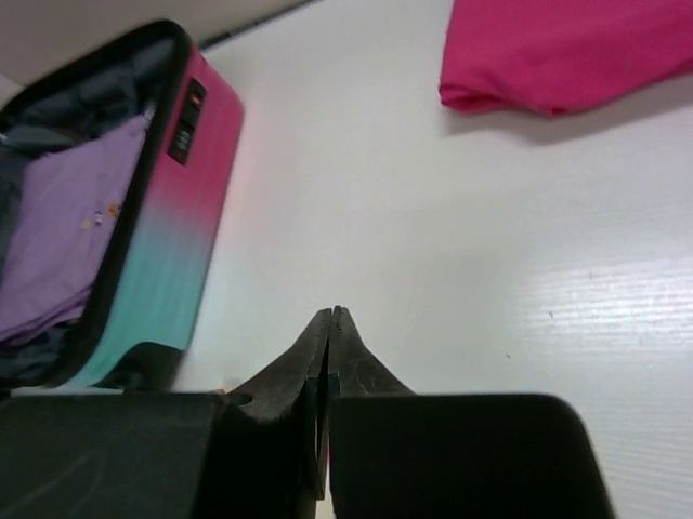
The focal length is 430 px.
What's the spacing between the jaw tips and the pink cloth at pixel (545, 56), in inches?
10.6 inches
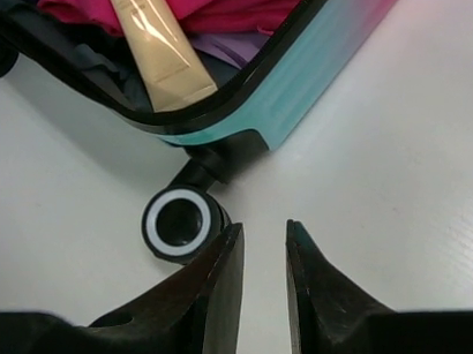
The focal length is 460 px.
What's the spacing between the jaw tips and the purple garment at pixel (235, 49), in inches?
10.0 inches
